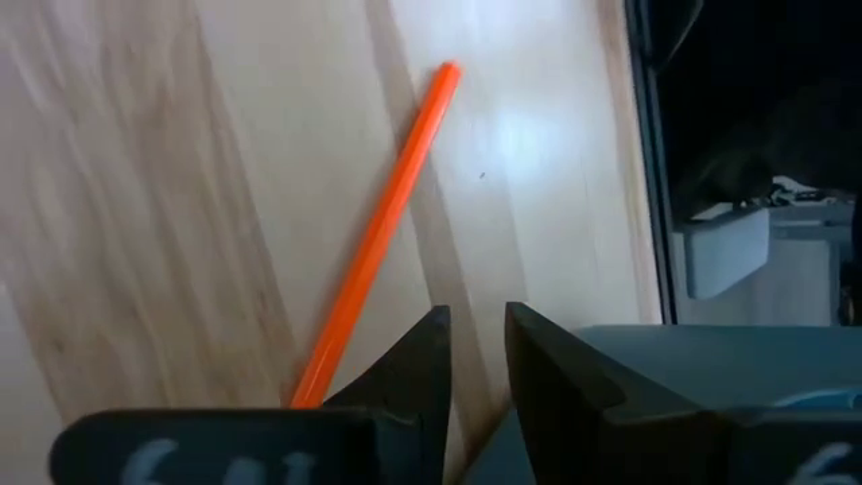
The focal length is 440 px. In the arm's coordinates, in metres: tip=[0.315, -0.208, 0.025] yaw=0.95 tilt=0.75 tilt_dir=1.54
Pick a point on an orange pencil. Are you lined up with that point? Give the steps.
Orange pencil: pixel (369, 256)
Where the gripper would land, going straight down: (400, 312)
Offset right in the picture ≈ -0.014 m
Offset up in the picture ≈ 0.017 m
Picture right, in the arm's axes = (cos(yaw), sin(yaw)) = (cos(0.95), sin(0.95)) = (0.582, 0.813)
Picture up, in the arm's axes = (-sin(yaw), cos(yaw)) = (-0.813, 0.582)
Move = offset right · picture right + offset up · picture up = -0.014 · (0.582, 0.813) + 0.017 · (-0.813, 0.582) = (-0.022, -0.001) m
Goal = tip + move = (0.315, -0.208) + (-0.022, -0.001) = (0.293, -0.209) m
Length of the move = √((-0.022)² + (-0.001)²) = 0.022 m
Lined up (within 0.02 m)? 0.022 ≥ 0.02, so no
